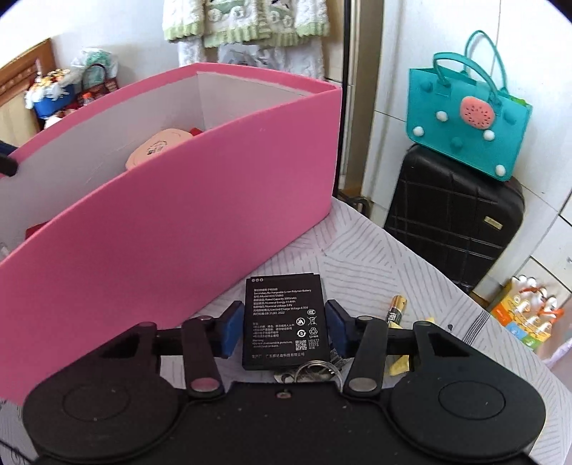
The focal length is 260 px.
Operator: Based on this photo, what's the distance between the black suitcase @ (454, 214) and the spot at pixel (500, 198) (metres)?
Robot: About 0.134 metres
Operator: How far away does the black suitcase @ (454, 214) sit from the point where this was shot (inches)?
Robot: About 21.9 inches
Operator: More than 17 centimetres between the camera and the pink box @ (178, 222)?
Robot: No
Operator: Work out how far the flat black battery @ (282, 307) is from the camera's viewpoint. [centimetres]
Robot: About 13.9 centimetres
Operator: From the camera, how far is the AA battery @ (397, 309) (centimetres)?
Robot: About 15.5 centimetres
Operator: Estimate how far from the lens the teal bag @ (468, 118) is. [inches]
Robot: About 16.4 inches
